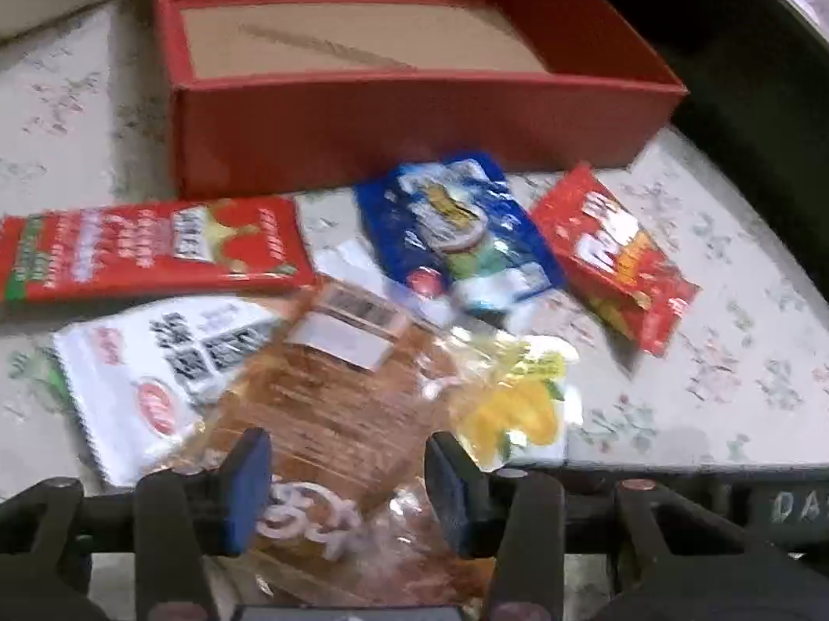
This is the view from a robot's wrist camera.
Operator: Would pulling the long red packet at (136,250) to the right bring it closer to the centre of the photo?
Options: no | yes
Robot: yes
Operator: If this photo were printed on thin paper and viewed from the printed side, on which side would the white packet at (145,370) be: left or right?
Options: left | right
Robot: left
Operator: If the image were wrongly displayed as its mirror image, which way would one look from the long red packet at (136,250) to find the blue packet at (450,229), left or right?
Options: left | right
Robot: left
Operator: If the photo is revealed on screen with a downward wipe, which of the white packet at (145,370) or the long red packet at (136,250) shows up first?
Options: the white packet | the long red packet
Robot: the long red packet
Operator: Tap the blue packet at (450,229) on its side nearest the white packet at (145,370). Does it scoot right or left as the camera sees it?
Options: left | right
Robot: right
